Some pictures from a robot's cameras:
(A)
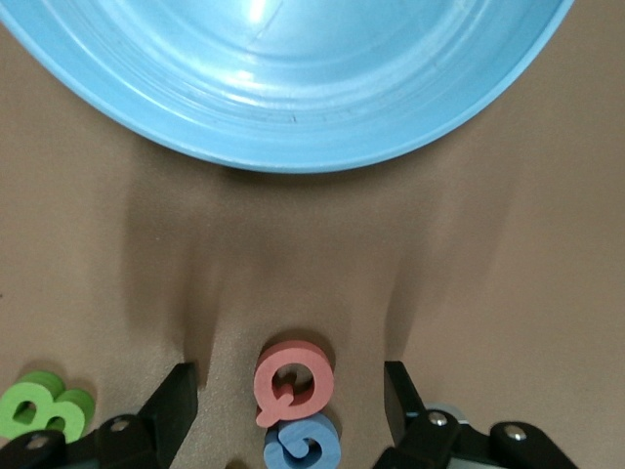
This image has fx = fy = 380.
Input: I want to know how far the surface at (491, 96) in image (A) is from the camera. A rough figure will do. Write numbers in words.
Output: five inches
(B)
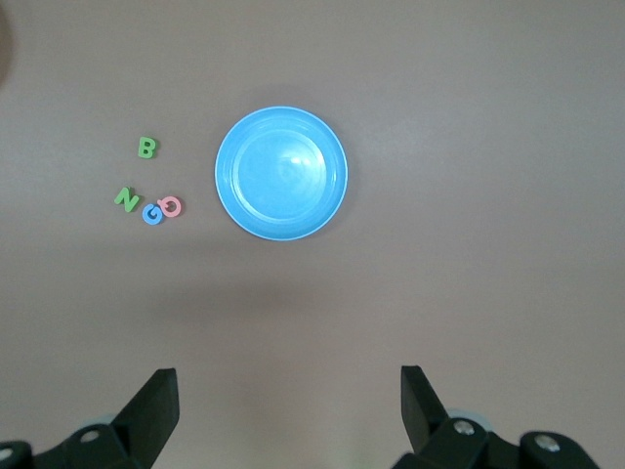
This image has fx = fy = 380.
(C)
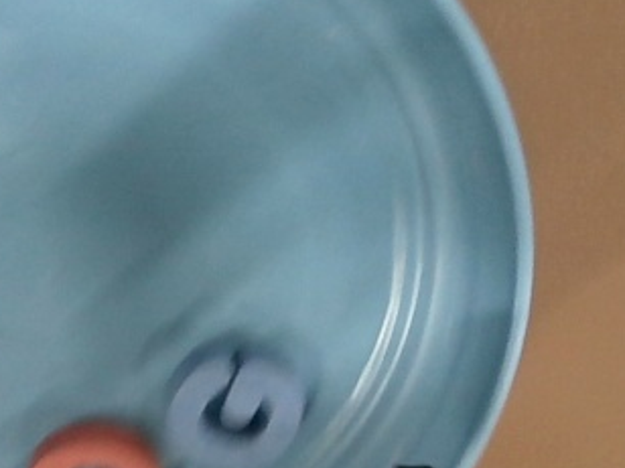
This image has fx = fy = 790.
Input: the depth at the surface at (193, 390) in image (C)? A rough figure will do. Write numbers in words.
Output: seven inches
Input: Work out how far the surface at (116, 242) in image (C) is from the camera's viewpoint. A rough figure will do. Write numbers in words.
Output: seven inches
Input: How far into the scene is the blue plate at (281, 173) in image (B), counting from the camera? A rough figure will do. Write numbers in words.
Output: twenty-three inches
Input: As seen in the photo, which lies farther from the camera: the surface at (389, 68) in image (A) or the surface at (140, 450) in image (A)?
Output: the surface at (389, 68) in image (A)
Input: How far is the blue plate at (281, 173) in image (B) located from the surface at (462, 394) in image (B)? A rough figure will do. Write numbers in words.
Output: eighteen inches
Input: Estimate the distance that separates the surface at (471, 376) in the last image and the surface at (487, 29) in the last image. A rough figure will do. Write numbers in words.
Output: three inches
